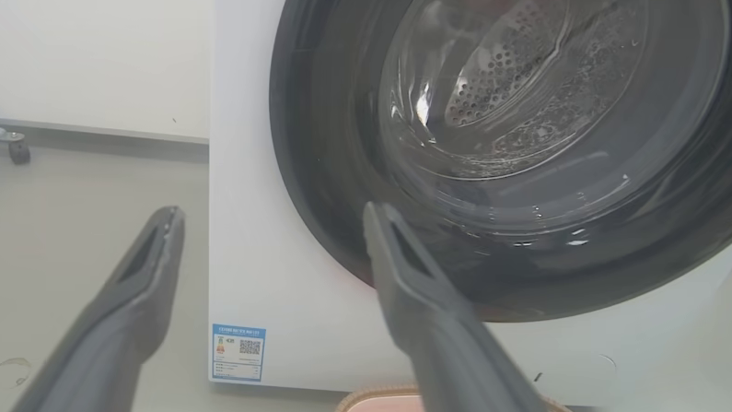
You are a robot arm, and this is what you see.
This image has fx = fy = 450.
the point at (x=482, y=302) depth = 48.7 centimetres.
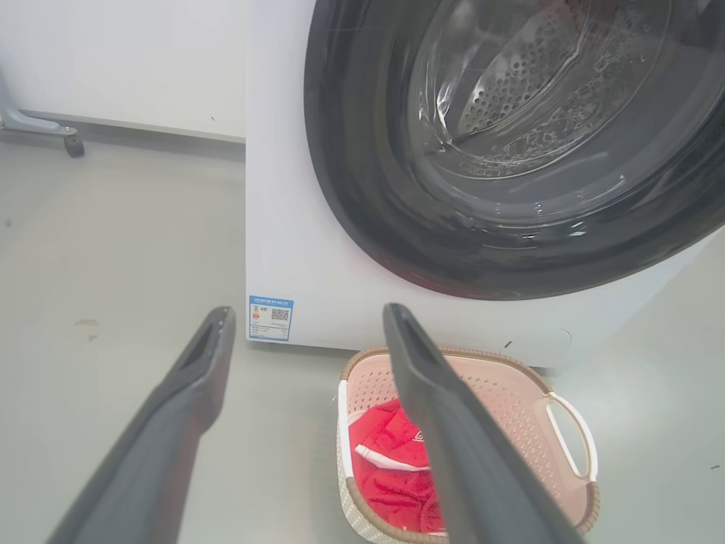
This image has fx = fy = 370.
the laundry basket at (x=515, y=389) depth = 56.4 centimetres.
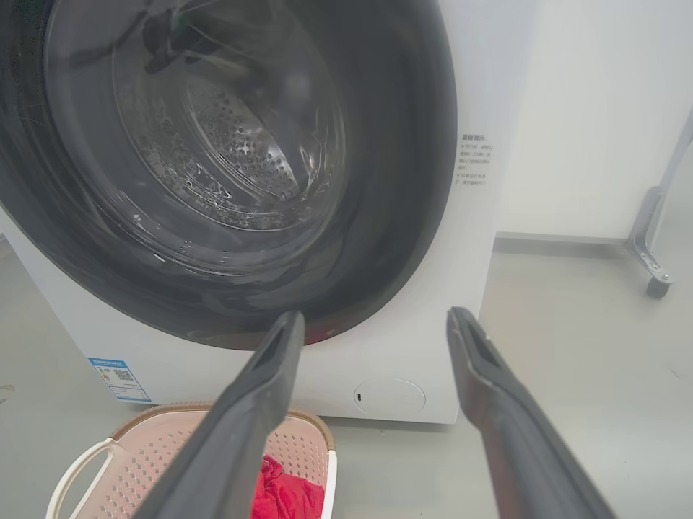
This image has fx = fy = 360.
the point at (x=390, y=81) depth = 26.1 centimetres.
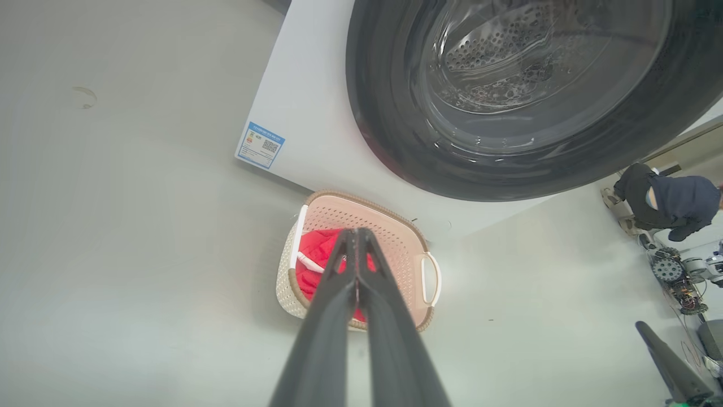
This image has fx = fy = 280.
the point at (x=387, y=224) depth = 61.8 centimetres.
